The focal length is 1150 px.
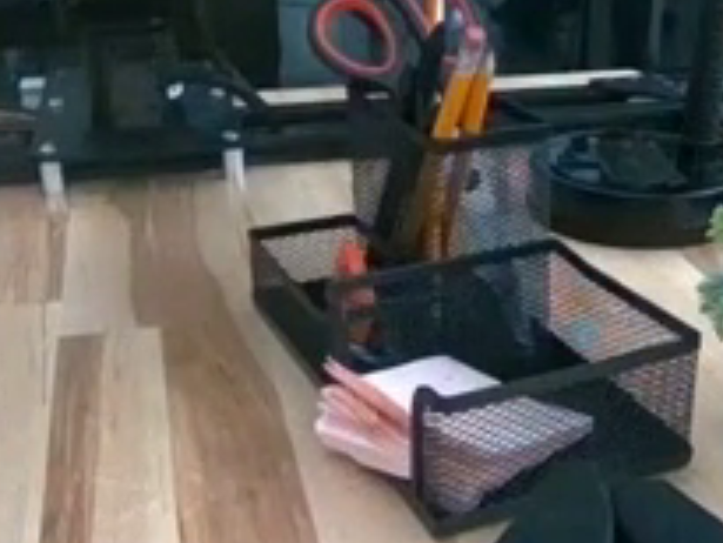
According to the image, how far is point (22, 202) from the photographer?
684 mm

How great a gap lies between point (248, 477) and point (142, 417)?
62mm

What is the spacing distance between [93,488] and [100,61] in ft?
1.208

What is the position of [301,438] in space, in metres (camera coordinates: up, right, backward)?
(-0.063, -0.021, -0.436)

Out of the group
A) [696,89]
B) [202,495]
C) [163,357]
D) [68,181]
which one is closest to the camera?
[202,495]

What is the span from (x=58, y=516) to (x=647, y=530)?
0.340 m

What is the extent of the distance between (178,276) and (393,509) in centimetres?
22.8

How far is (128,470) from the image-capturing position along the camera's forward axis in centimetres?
42.1

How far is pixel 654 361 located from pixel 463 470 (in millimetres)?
75

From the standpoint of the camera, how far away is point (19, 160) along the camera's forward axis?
71.7 centimetres

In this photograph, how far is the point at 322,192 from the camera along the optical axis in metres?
0.693

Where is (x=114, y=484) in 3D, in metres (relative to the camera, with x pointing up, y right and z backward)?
(-0.075, -0.085, -0.414)

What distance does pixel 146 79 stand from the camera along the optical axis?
0.724 metres

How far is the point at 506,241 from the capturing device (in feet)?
1.632

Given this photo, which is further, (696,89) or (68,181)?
(68,181)

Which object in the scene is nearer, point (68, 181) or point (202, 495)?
point (202, 495)

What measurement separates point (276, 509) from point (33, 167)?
1.288ft

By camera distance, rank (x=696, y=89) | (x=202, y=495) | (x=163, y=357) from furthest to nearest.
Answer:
(x=696, y=89), (x=163, y=357), (x=202, y=495)

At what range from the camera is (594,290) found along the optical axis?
45.4 cm

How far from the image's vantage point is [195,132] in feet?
2.404

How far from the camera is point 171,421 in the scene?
451 millimetres

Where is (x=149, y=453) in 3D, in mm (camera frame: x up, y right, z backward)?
(-67, -76, -433)
